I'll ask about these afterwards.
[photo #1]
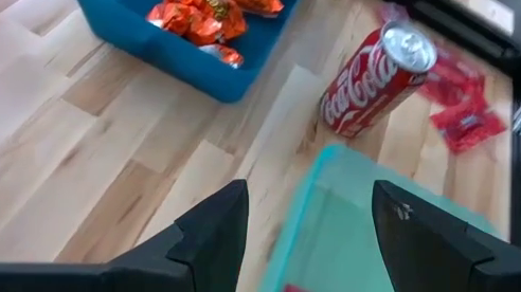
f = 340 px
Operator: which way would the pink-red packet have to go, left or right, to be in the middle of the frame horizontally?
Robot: Left
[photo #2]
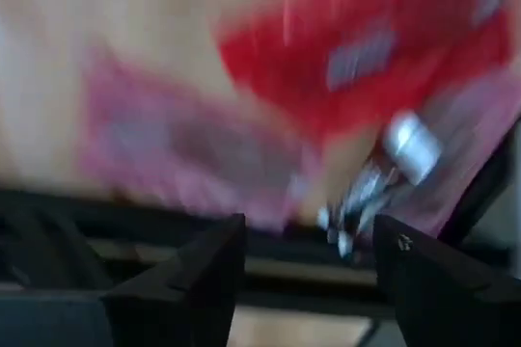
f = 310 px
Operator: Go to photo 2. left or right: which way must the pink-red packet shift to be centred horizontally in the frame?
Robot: Right
